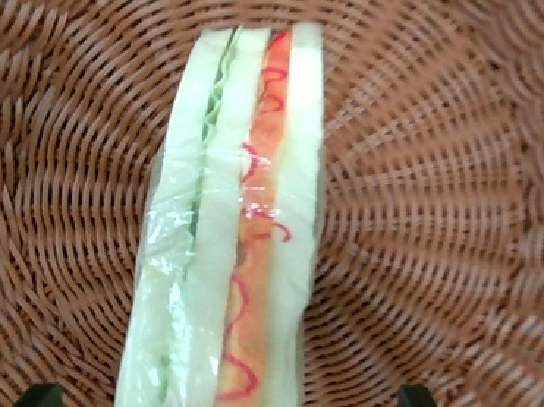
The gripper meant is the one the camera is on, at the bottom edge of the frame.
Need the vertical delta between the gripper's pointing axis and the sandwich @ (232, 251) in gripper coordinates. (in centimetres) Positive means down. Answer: -4.2
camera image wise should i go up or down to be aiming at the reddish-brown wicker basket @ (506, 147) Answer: up
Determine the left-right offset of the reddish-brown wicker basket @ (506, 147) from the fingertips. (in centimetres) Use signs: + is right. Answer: 10.8
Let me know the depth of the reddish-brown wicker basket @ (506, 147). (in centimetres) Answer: 23.4
